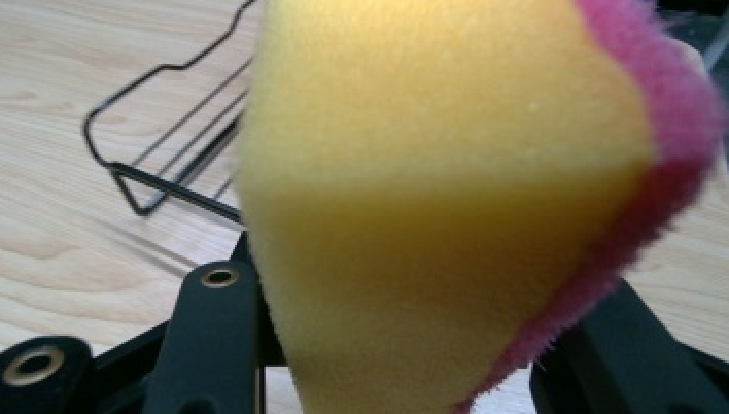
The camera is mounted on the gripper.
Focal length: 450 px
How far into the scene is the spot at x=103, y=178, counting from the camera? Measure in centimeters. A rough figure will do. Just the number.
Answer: 26
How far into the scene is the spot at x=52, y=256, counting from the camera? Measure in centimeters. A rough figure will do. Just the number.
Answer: 23
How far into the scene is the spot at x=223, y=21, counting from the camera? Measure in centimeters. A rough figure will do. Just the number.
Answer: 39
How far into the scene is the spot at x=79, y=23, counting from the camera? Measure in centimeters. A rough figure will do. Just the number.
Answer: 39
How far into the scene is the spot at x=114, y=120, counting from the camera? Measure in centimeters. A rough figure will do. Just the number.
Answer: 30
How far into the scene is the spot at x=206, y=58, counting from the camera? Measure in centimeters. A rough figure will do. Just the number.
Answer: 35
